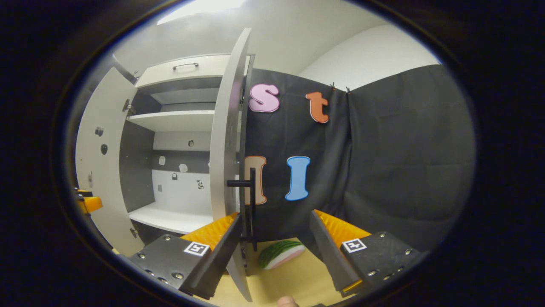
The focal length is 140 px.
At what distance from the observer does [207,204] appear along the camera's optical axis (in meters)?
0.61

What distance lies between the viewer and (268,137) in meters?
0.77

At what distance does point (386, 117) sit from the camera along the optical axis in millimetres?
580

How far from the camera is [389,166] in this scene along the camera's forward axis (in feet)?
1.83

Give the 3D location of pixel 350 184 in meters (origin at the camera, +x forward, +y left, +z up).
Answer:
(0.813, -0.528, -0.215)

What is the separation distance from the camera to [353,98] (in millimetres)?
818

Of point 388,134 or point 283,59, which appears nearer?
point 388,134

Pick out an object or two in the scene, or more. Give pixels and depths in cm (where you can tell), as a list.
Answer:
- watermelon-slice toy (281,254): 58.0 cm
- table (298,281)
- black handle (252,200)

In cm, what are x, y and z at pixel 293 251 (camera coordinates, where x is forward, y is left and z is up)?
(60.2, -11.7, -62.2)

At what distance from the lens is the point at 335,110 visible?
0.86m

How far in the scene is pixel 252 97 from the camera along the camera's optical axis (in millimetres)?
742

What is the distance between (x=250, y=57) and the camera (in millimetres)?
406

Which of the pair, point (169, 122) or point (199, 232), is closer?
point (199, 232)

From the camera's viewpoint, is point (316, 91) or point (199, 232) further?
point (316, 91)

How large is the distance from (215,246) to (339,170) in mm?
909

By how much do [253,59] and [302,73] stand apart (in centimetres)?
178.6

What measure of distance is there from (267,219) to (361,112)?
1.04m

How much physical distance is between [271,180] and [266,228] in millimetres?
381
